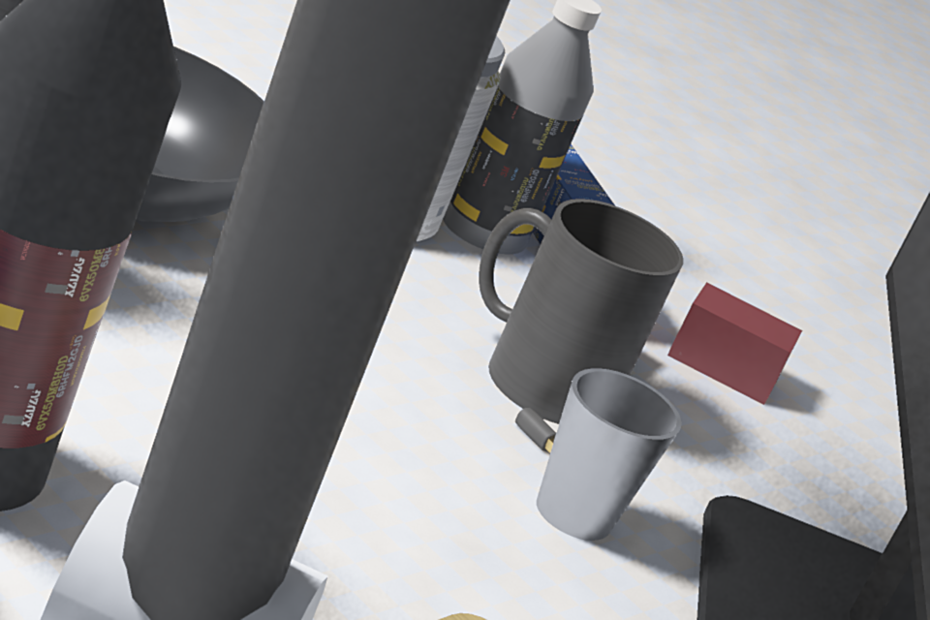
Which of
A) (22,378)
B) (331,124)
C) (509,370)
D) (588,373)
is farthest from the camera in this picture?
(509,370)

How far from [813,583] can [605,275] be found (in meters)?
0.218

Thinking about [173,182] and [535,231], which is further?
[535,231]

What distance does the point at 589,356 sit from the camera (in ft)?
4.536

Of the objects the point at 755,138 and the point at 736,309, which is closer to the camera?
the point at 736,309

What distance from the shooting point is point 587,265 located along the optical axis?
4.456 ft

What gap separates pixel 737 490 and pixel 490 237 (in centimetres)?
22.0

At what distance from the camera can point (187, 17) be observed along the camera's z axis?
5.668 ft

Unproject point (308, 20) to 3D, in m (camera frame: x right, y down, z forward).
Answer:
(-0.048, -0.088, 0.693)

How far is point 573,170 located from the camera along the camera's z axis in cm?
162.5

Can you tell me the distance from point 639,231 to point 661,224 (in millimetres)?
299

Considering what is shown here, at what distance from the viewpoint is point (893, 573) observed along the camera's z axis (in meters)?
1.265

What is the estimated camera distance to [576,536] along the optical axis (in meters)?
1.301

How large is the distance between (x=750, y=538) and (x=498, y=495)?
0.520 feet

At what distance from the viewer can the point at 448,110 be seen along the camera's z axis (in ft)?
2.310

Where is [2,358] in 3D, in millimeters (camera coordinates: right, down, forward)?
(-218, 23, 1076)

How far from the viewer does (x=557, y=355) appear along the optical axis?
1.385 m
